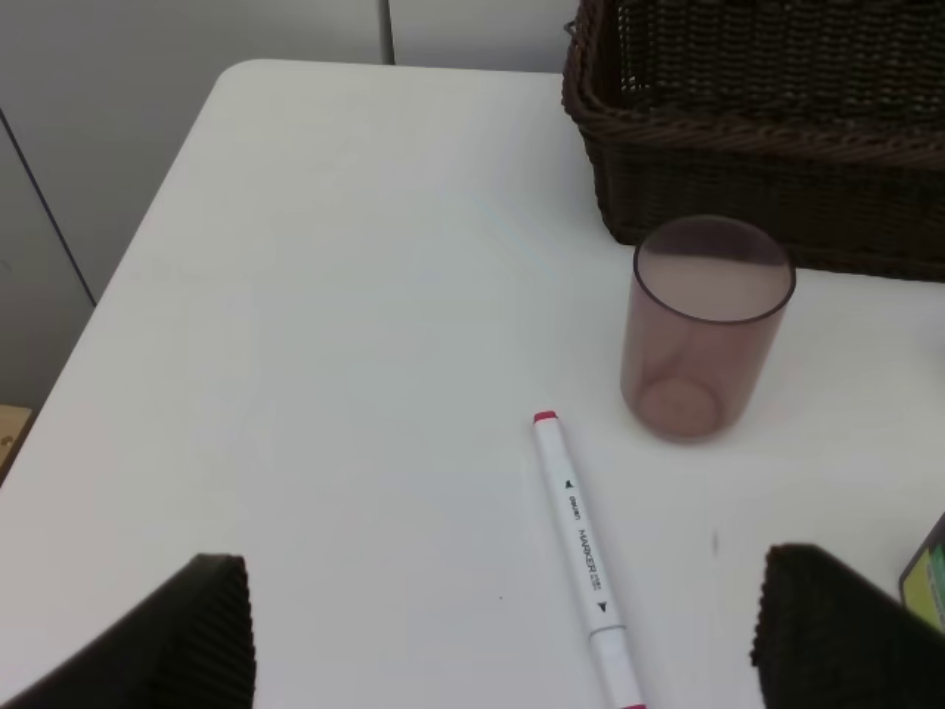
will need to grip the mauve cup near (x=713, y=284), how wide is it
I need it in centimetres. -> ~5.8 centimetres
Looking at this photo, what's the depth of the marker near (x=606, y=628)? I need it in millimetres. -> ~337 millimetres
